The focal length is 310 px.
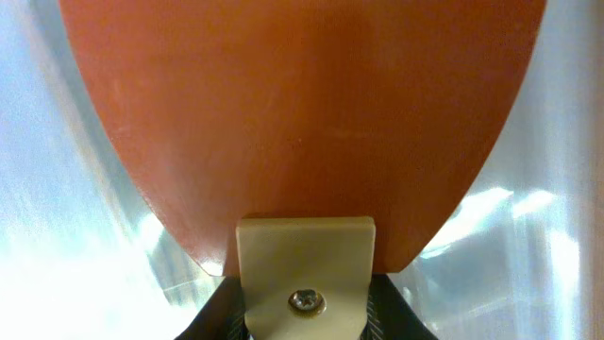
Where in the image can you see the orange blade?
(302, 112)

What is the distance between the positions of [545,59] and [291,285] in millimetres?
191

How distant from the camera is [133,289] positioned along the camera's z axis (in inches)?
7.41

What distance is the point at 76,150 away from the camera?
6.47 inches

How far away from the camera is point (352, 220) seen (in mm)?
68

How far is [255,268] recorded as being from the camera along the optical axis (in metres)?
0.071

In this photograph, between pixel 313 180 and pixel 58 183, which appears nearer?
pixel 313 180

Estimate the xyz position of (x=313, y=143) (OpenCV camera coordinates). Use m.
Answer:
(0.003, -0.005, 0.065)

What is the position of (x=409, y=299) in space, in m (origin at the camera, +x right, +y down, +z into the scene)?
(0.073, 0.087, 0.203)

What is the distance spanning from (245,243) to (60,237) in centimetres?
16.7

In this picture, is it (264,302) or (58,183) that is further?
(58,183)

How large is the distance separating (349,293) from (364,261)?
0.011 m

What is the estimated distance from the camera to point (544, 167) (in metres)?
0.185

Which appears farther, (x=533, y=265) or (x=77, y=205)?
(x=533, y=265)

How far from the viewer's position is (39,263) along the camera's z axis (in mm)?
180

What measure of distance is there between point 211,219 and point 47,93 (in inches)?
5.79

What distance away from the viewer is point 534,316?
8.43 inches

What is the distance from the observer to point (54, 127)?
0.161 metres
